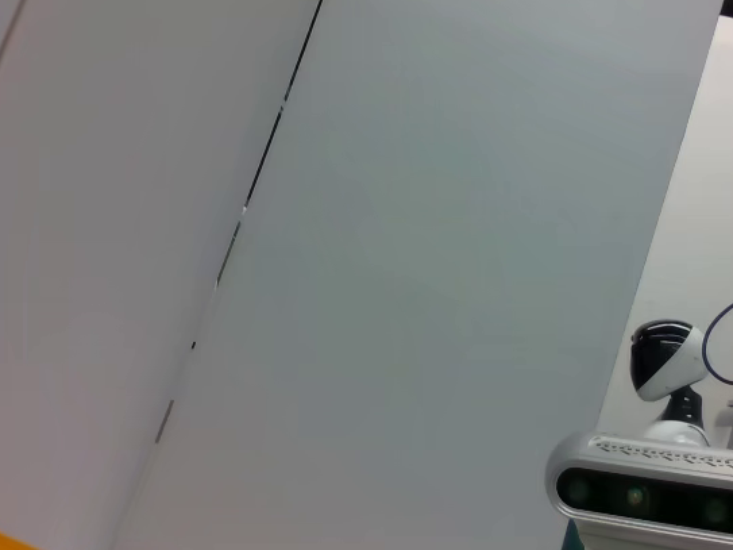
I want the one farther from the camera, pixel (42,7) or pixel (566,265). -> pixel (566,265)
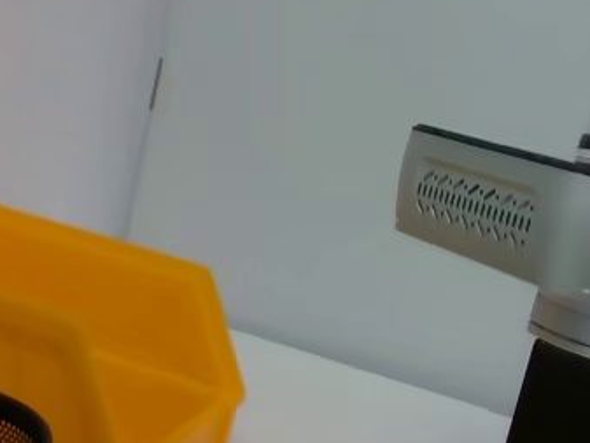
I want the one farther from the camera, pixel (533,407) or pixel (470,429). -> pixel (470,429)
